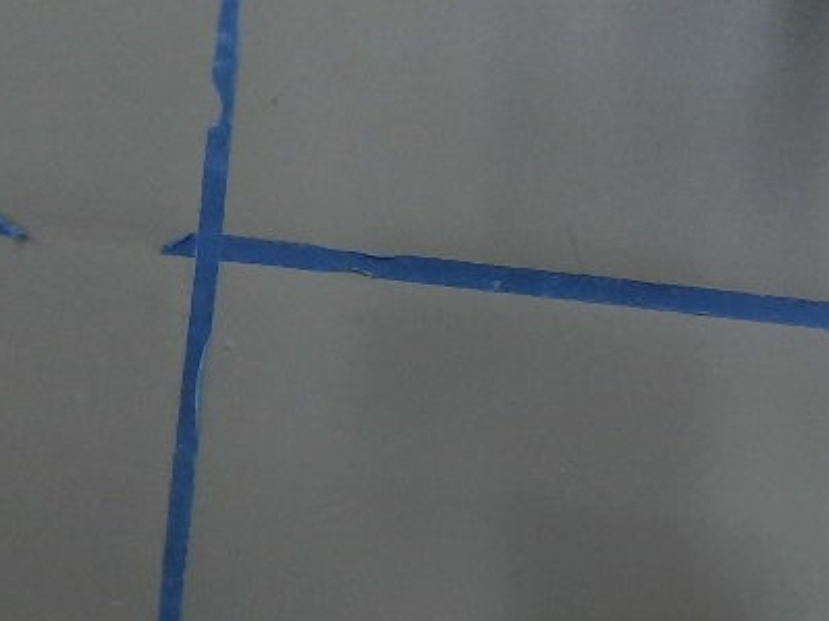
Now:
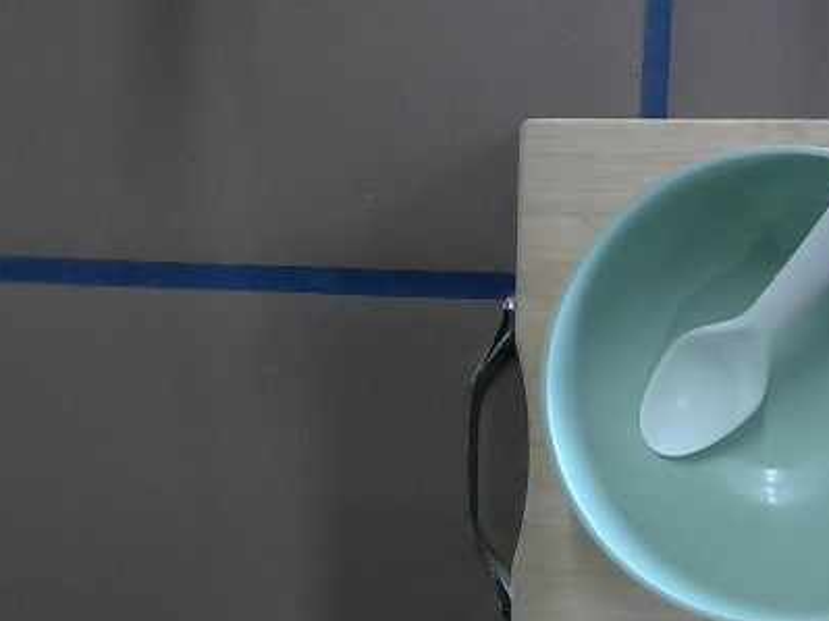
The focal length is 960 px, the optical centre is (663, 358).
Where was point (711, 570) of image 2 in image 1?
out of view
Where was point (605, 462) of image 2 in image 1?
out of view
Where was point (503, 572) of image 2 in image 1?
out of view
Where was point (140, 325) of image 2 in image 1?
[752, 359]
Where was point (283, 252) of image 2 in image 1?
out of view
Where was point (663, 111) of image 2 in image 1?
out of view
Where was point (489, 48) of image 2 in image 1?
out of view
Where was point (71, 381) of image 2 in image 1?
[674, 411]
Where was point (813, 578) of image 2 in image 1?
out of view
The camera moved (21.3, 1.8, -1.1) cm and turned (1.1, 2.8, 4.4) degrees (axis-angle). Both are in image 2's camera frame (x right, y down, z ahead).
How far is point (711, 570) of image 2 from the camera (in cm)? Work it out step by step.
Same point in image 1: out of view, so can't triangulate
Depth ≈ 28.9 cm
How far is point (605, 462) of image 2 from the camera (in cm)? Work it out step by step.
Same point in image 1: out of view, so can't triangulate
Depth ≈ 29.7 cm
